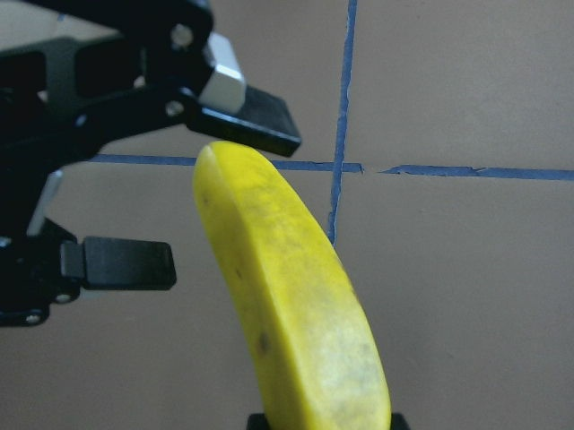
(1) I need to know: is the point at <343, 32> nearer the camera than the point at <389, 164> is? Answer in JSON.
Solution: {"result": false}
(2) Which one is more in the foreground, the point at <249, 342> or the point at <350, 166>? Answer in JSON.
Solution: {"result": "point at <249, 342>"}
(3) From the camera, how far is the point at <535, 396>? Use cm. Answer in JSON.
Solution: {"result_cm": 31.5}
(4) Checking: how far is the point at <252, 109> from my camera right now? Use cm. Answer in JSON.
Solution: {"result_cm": 14.2}
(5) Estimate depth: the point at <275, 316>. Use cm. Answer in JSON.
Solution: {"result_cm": 12.8}
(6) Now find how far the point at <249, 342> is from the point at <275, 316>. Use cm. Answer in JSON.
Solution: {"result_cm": 2.1}
